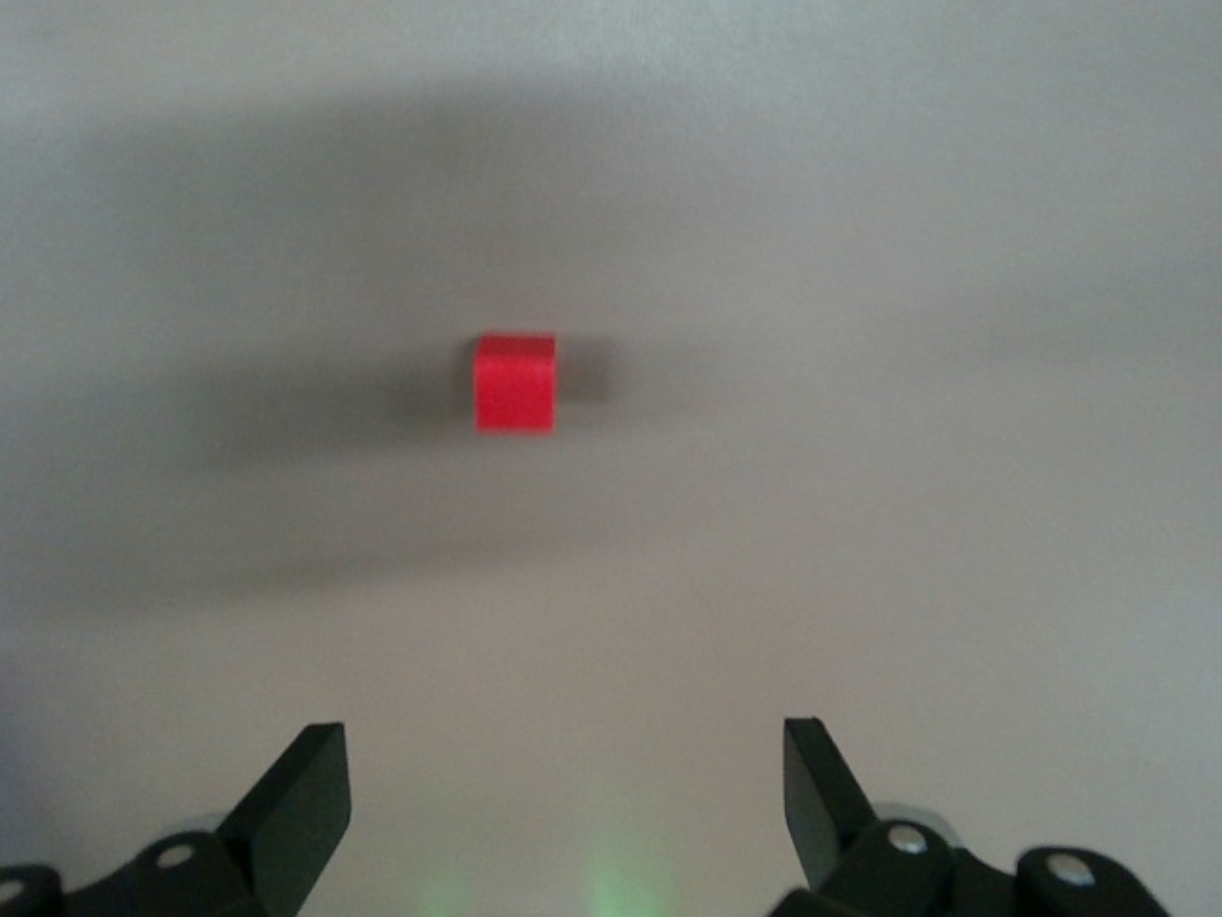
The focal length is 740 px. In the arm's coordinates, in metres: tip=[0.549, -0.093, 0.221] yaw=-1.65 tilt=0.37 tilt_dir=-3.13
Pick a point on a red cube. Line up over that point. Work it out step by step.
Red cube: pixel (516, 363)
Spot straight below the gripper: (571, 373)
Gap right in the image ≈ -0.023 m
Gap up in the image ≈ 0.015 m
Image right, in the arm's axes = (cos(yaw), sin(yaw)) = (cos(-1.65), sin(-1.65)) = (-0.079, -0.997)
Image up, in the arm's axes = (-sin(yaw), cos(yaw)) = (0.997, -0.079)
Move = gap right · image right + gap up · image up = -0.023 · (-0.079, -0.997) + 0.015 · (0.997, -0.079) = (0.017, 0.022) m
Goal = tip + move = (0.549, -0.093) + (0.017, 0.022) = (0.566, -0.071) m
Distance to move = √(0.017² + 0.022²) = 0.028 m
Lined up before the move (within 0.02 m)? 0.028 ≥ 0.02, so no
